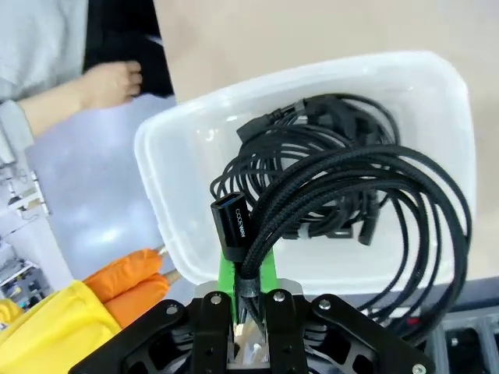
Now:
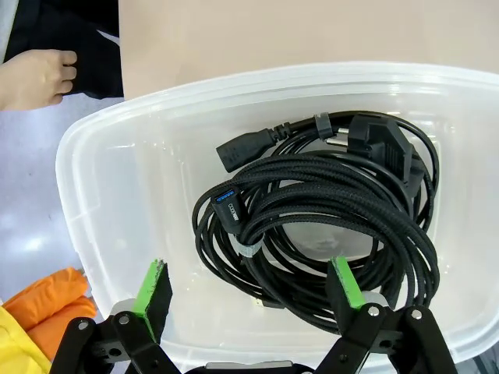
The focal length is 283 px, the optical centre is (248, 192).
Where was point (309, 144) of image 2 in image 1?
[294, 120]
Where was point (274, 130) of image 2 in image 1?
[271, 114]
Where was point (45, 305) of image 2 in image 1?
[121, 282]
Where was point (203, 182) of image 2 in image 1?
[232, 151]
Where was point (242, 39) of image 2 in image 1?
[247, 53]
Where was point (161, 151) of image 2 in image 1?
[203, 135]
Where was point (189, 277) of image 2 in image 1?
hidden
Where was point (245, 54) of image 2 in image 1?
[251, 63]
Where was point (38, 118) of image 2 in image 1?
[108, 118]
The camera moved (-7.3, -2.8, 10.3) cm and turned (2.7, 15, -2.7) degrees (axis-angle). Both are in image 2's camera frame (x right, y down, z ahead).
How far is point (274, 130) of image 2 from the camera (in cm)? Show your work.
Same point in image 1: (271, 114)
Lens distortion: small
With the camera's turn undone = (271, 114) rotated by (-2.7, -15, 2.7) degrees = (200, 127)
Parallax in x = 200 - 274 = -74 px
Pixels from centre = 200 - 248 = -48 px
Depth = (focal length × move right - pixels from centre × move ahead) / parallax = (283 × (-7.3) - (-48) × 10.3) / (-74) = (-2065.9 - (-494.4)) / (-74) = -1571.5 / (-74) = 21.2 cm
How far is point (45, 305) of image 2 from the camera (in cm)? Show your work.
Same point in image 1: (121, 282)
Lens distortion: too large to triangulate
Estimated depth ≈ 89.0 cm
